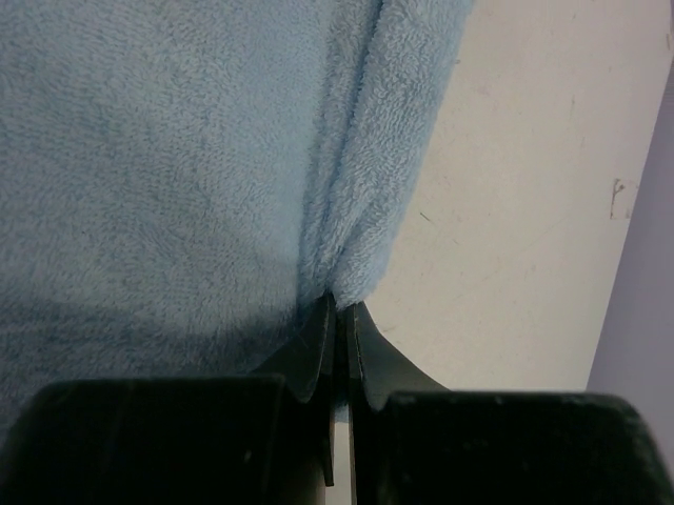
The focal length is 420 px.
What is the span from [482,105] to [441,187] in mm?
59

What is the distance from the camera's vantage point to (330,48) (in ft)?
0.44

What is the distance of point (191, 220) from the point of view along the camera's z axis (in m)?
0.11

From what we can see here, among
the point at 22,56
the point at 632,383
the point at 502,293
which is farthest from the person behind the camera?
the point at 632,383

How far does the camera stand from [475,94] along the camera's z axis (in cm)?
22.4

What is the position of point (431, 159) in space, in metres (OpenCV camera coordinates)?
(0.042, -0.049, 0.204)

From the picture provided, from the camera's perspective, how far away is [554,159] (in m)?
0.32

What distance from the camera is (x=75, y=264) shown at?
0.297ft

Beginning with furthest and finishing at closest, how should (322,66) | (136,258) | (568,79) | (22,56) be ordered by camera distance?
1. (568,79)
2. (322,66)
3. (136,258)
4. (22,56)

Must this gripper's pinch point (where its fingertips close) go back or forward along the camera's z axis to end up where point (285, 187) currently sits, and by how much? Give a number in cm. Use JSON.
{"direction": "back", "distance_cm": 2.0}

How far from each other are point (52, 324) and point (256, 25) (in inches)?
3.60

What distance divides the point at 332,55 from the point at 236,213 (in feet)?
0.20

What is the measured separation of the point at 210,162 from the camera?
0.11m

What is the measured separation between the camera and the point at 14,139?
0.08 metres

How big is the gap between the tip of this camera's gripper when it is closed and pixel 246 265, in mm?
42

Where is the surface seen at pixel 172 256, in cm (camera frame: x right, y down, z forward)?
(-4.4, -0.1, 10.6)

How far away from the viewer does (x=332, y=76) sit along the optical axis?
135 mm

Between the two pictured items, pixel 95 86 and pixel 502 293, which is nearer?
pixel 95 86

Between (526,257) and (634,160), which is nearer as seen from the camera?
(526,257)

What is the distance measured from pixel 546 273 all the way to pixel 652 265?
28.5cm

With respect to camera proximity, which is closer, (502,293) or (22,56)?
(22,56)

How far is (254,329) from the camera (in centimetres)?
12.8

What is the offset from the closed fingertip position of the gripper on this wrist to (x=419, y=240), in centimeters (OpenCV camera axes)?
(3.9, -2.7, 5.9)

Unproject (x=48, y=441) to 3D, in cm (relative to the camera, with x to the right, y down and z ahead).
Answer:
(-2.2, 1.4, 3.1)

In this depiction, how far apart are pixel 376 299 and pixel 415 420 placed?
6.24 inches

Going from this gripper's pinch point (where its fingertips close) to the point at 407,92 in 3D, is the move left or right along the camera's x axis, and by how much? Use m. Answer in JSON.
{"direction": "right", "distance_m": 0.022}

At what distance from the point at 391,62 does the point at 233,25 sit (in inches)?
2.00
